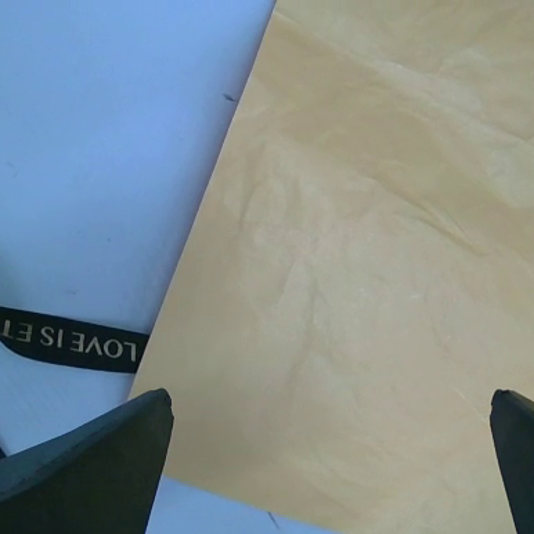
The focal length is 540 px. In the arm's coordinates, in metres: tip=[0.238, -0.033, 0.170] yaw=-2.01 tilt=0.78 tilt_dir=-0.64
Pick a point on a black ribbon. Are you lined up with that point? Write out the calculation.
Black ribbon: pixel (44, 338)
Spot straight below the gripper: (278, 339)
Error right in the picture ≈ -0.120 m
Error up in the picture ≈ 0.003 m
Picture right, in the arm's axes = (cos(yaw), sin(yaw)) = (cos(-2.01), sin(-2.01)) = (-0.425, -0.905)
Picture up, in the arm's axes = (-sin(yaw), cos(yaw)) = (0.905, -0.425)
Move = error right × picture right + error up × picture up = -0.120 × (-0.425, -0.905) + 0.003 × (0.905, -0.425) = (0.054, 0.107) m
Goal = tip + move = (0.238, -0.033) + (0.054, 0.107) = (0.292, 0.074) m
Distance to move = √(0.054² + 0.107²) = 0.120 m
Lined up (within 0.02 m)? 0.120 ≥ 0.02, so no
